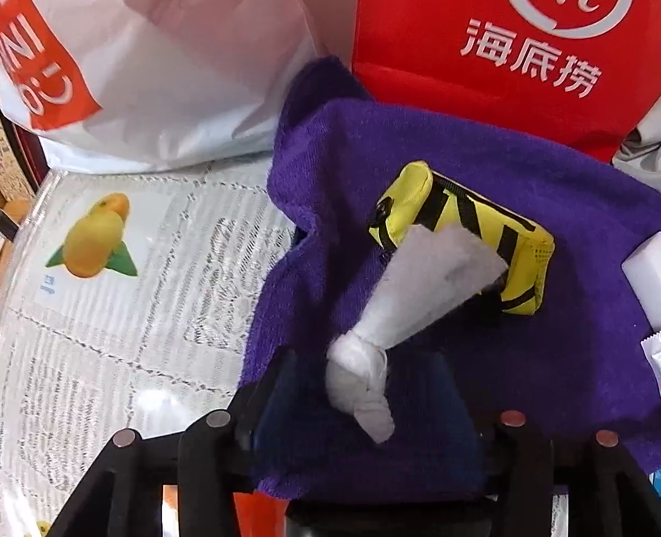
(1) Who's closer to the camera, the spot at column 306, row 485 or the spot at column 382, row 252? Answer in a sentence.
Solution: Depth-wise, of the spot at column 306, row 485 and the spot at column 382, row 252, the nearer is the spot at column 306, row 485.
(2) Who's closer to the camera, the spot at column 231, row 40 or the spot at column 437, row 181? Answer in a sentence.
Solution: Depth-wise, of the spot at column 231, row 40 and the spot at column 437, row 181, the nearer is the spot at column 231, row 40.
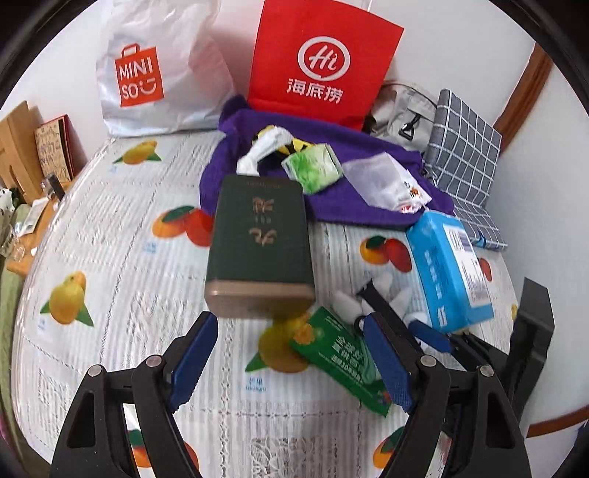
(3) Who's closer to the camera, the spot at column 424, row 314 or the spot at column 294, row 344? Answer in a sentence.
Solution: Depth-wise, of the spot at column 424, row 314 and the spot at column 294, row 344, the nearer is the spot at column 294, row 344.
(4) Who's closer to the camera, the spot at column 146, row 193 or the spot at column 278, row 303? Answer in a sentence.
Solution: Depth-wise, of the spot at column 146, row 193 and the spot at column 278, row 303, the nearer is the spot at column 278, row 303.
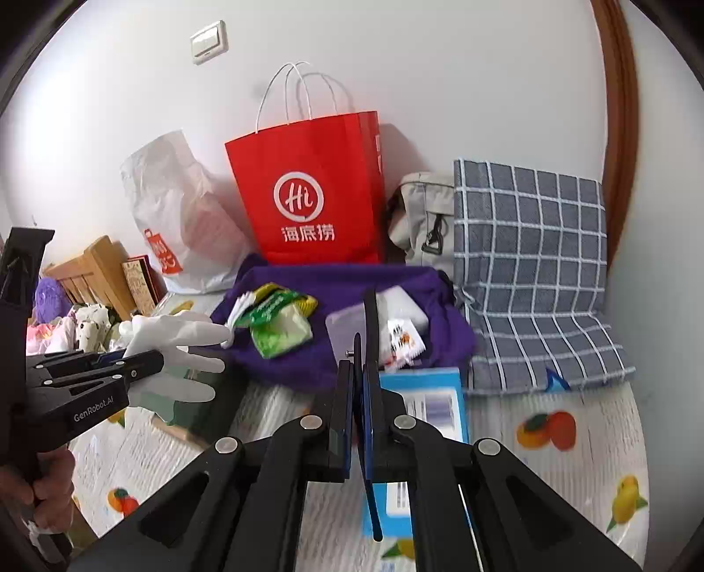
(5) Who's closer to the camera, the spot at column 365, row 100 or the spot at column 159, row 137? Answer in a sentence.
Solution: Depth-wise, of the spot at column 365, row 100 and the spot at column 159, row 137, the nearer is the spot at column 159, row 137.
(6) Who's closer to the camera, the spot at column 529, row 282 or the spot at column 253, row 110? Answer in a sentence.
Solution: Depth-wise, of the spot at column 529, row 282 and the spot at column 253, row 110, the nearer is the spot at column 529, row 282.
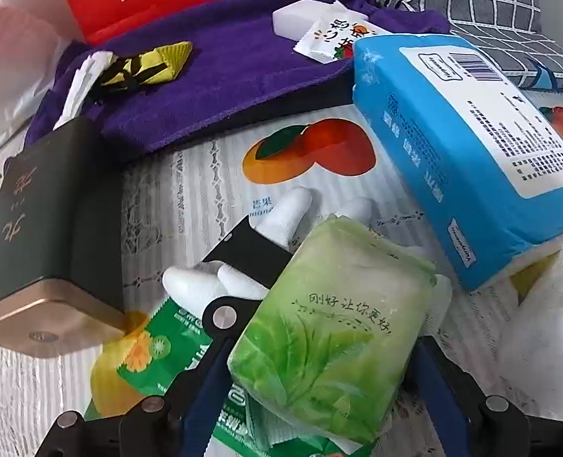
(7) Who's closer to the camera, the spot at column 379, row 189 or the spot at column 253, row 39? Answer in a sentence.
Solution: Depth-wise, of the spot at column 379, row 189 and the spot at column 253, row 39, the nearer is the spot at column 379, row 189.
